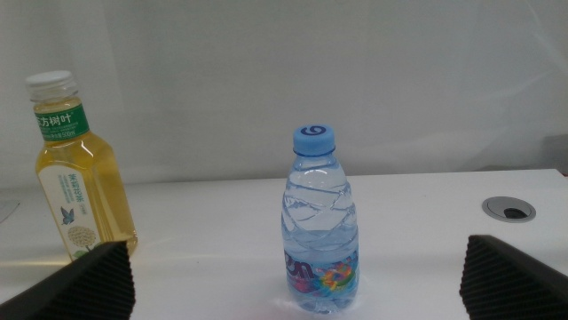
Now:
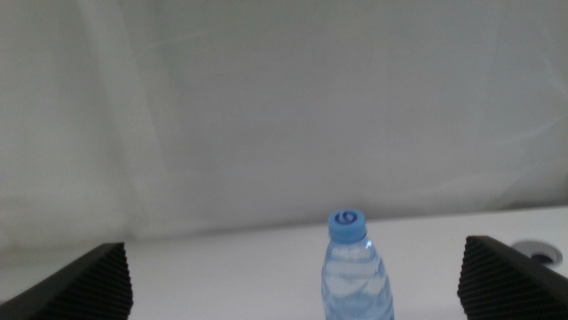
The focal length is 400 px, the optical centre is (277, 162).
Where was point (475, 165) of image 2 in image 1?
[452, 122]
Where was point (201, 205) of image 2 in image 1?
[163, 149]
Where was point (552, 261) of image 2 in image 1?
[526, 216]
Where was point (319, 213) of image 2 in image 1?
[289, 166]
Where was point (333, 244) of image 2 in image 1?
[297, 158]
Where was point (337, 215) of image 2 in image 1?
[304, 128]
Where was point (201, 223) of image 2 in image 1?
[161, 169]
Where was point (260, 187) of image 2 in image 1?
[227, 132]
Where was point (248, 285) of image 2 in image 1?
[205, 229]
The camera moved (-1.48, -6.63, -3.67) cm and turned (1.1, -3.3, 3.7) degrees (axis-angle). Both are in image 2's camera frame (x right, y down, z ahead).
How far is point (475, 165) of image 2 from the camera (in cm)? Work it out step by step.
In image 1: (452, 122)
Lens distortion: small
Corrected for the turn = (452, 122) rotated by (-1.1, 3.3, -3.7) degrees = (477, 117)
Shift in y = 117 - 165 = -48 px
Pixels from centre = 117 - 162 = -45 px
Depth = (focal length × move down - pixels from centre × move ahead) / shift = (400 × (-6.63) - (-45) × (-3.67)) / (-48) = (-2652 - 165.15) / (-48) = -2817.15 / (-48) = 58.7 cm
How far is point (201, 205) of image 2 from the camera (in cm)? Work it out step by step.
In image 1: (163, 149)
Lens distortion: small
Corrected for the turn = (163, 149) rotated by (-1.1, 3.3, -3.7) degrees = (187, 163)
Shift in y = 163 - 205 = -42 px
Pixels from centre = 163 - 162 = 1 px
Depth = (focal length × move down - pixels from centre × move ahead) / shift = (400 × (-6.63) - 1 × (-3.67)) / (-42) = (-2652 - (-3.67)) / (-42) = -2648.33 / (-42) = 63.1 cm
